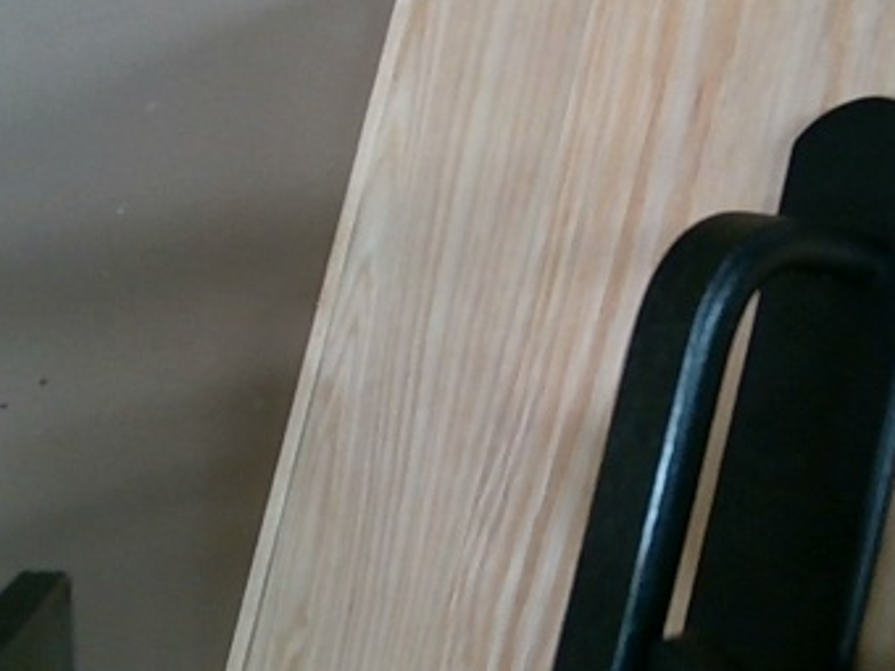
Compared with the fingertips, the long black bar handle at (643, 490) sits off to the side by 3.9 centimetres to the right.
